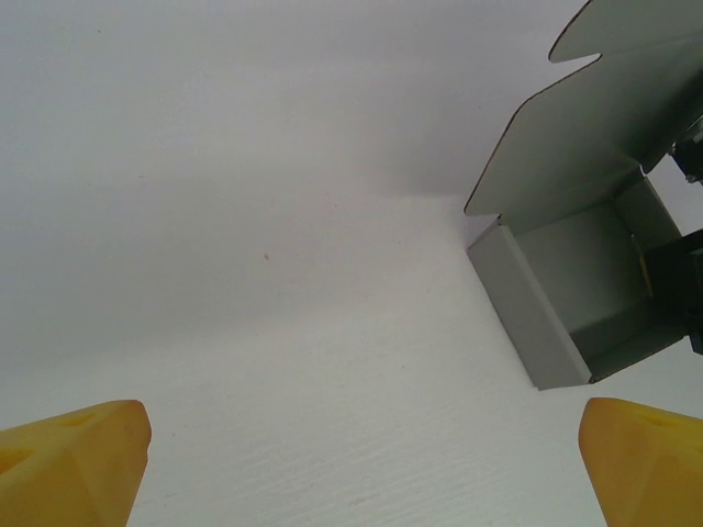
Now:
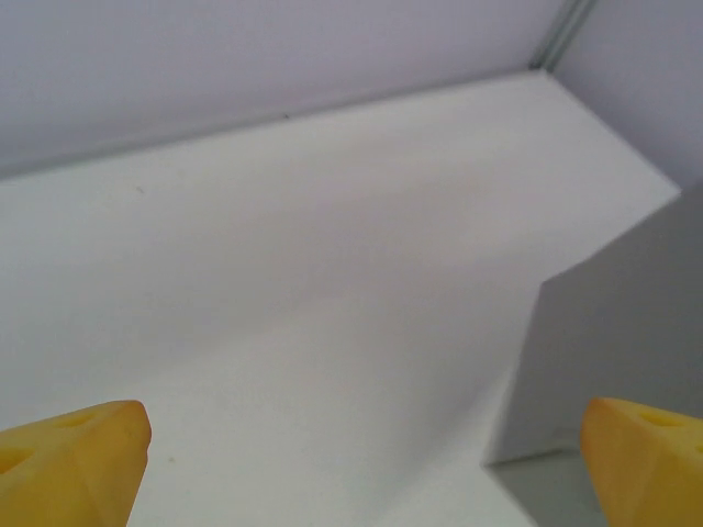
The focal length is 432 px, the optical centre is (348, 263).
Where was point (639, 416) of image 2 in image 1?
on the gripper
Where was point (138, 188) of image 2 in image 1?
out of view
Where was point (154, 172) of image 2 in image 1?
out of view
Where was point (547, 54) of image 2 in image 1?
out of view
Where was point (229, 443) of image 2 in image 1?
[331, 256]
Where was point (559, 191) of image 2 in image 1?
out of view
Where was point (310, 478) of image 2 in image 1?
[412, 319]
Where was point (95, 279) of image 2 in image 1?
[209, 43]
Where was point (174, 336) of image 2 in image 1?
[288, 129]
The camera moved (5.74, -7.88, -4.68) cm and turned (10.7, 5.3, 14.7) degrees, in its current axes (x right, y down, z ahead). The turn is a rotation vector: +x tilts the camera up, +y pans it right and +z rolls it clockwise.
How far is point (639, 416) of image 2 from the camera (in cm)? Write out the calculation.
Same point in image 1: it moves with the camera, so can't triangulate
Depth ≈ 7.9 cm
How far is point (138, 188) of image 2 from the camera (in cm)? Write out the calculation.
Same point in image 1: out of view, so can't triangulate
Depth ≈ 42.7 cm
